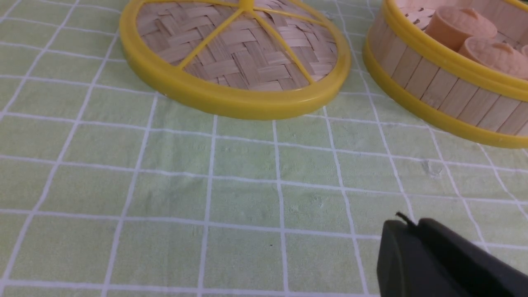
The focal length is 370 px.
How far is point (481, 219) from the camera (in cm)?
27.3
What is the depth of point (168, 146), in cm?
25.6
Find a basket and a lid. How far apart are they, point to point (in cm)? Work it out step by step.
Basket: at (437, 89), depth ≈ 32.6 cm
Lid: at (247, 61), depth ≈ 30.3 cm
Difference across the image ≈ 16.5 cm
Depth difference = 32.6 - 30.3 = 2.3 cm
Straight-line distance = √(difference across the image² + depth difference²) = √(16.5² + 2.3²) = 16.7 cm
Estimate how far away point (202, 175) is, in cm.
24.6
